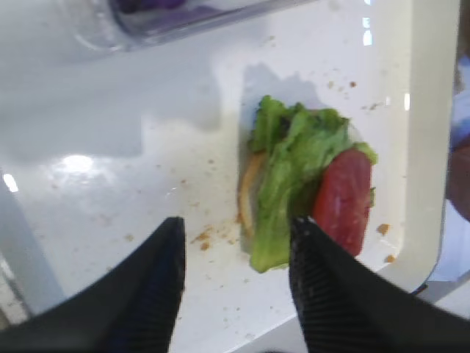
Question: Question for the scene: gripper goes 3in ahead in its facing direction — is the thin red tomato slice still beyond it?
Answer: no

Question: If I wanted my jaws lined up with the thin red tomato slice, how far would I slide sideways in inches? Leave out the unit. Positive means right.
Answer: +2.0

